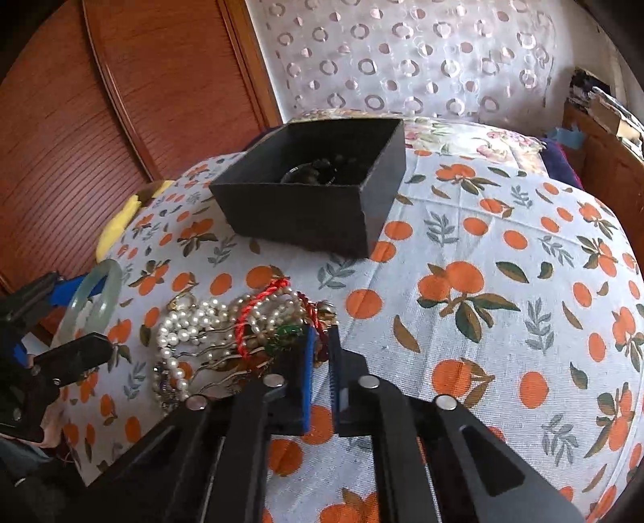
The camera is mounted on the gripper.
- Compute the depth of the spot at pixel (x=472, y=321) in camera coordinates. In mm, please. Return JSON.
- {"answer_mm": 118}
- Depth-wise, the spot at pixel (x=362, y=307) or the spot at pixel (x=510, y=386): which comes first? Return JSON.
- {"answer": "spot at pixel (x=510, y=386)"}
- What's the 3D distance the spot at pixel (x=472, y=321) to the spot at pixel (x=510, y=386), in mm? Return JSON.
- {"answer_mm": 45}
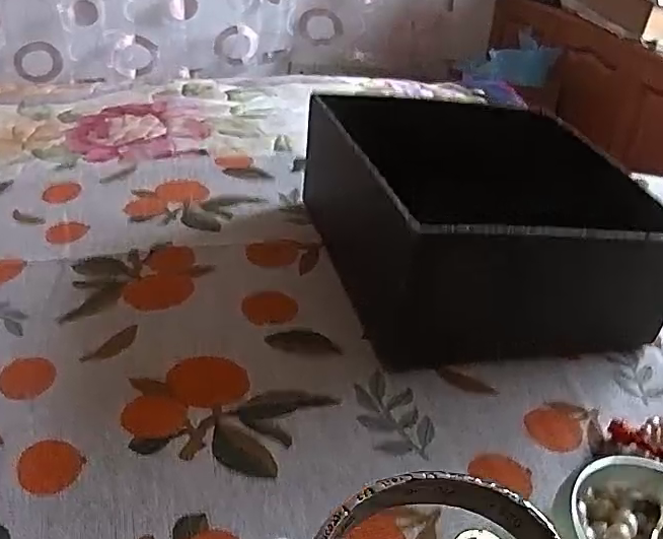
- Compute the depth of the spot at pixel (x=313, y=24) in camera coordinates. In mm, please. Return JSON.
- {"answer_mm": 2031}
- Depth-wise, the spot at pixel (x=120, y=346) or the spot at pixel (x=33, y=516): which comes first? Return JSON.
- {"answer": "spot at pixel (x=33, y=516)"}
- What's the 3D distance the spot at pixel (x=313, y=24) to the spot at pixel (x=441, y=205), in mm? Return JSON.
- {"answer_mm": 1922}
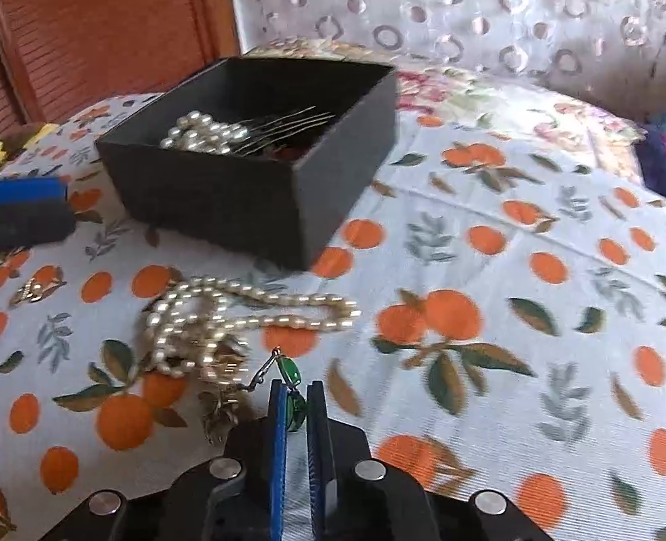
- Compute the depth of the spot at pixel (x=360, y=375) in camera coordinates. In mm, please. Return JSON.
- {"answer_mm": 138}
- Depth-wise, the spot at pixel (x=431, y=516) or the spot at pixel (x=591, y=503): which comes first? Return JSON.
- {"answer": "spot at pixel (x=431, y=516)"}
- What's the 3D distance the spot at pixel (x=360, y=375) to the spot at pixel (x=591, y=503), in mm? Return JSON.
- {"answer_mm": 102}
